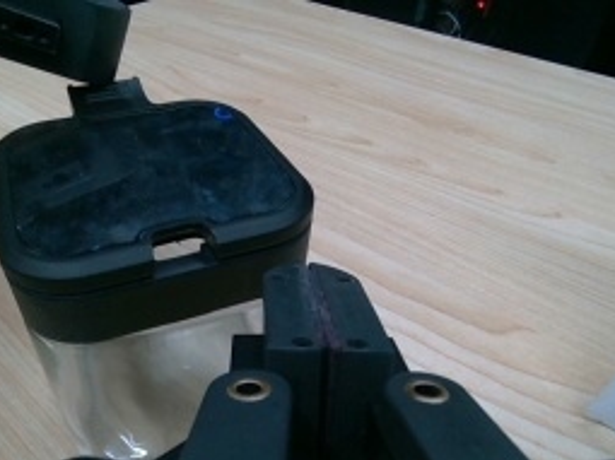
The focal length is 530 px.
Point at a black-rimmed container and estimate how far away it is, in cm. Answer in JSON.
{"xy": [129, 181], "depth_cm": 12.7}
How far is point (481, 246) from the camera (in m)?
0.254
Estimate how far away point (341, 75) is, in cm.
41.1
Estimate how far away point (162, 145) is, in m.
0.141
